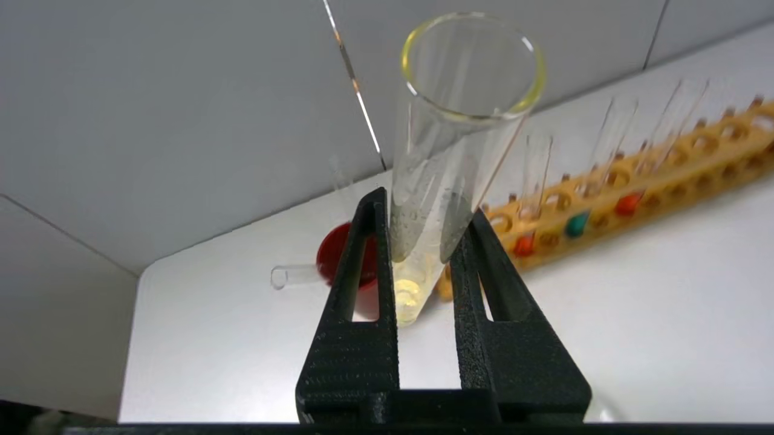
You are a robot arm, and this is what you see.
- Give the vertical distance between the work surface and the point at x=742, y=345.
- around 0.0 cm
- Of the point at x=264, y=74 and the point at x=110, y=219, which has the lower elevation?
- the point at x=110, y=219
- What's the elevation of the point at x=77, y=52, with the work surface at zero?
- around 28.5 cm
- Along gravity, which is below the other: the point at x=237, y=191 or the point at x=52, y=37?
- the point at x=237, y=191
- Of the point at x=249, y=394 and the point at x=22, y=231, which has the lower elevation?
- the point at x=249, y=394
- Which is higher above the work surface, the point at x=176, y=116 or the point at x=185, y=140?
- the point at x=176, y=116
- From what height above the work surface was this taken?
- around 41.0 cm
